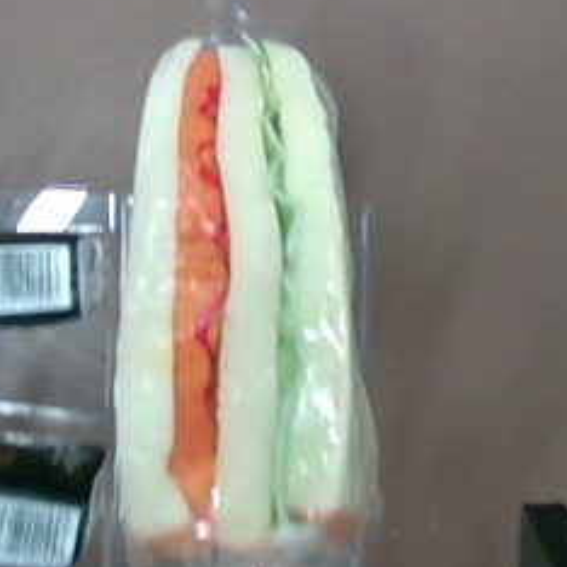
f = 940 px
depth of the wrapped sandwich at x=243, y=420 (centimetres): 20.1
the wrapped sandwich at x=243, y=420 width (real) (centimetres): 5.3
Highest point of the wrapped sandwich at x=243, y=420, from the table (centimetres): 23.6
